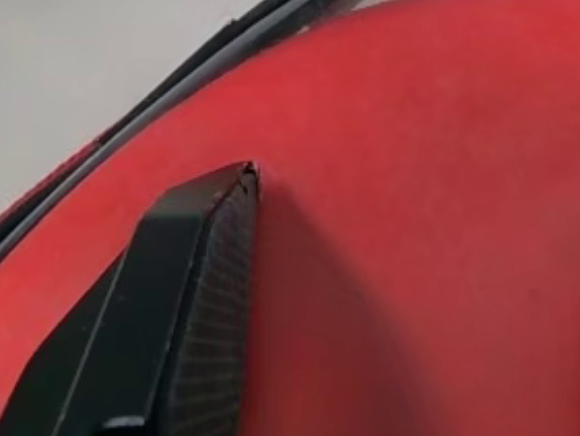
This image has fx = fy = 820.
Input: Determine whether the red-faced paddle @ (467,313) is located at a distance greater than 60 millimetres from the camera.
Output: yes
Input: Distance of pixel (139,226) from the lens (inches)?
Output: 3.1 inches
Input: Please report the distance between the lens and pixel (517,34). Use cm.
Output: 11.1 centimetres
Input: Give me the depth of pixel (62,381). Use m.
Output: 0.068 metres
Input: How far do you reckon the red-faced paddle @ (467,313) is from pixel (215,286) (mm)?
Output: 35 millimetres
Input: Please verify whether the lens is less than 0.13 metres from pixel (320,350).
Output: yes
